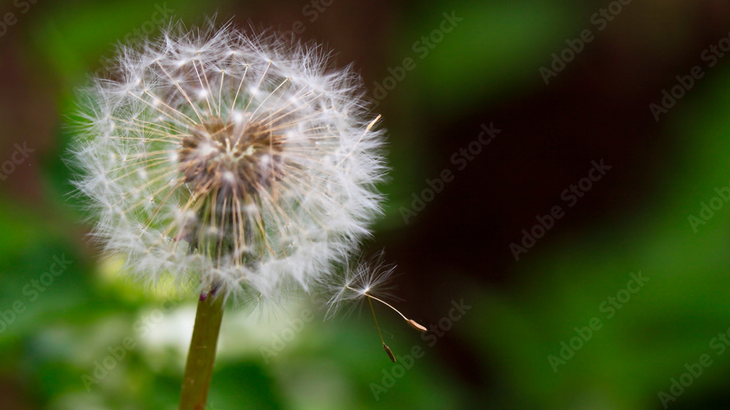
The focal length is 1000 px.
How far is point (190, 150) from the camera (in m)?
0.14
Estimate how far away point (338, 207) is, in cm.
15.0
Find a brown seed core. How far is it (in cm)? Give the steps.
Position in the image: (231, 159)
Endpoints: (180, 159), (281, 157)
Size in pixels = √((281 − 180)² + (159 − 157)²) = 101 px
Actual size ≈ 1.4 cm
Depth = focal length × actual size / size in pixels = 1000 × 1.4 / 101 = 13.9 cm
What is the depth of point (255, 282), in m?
0.14
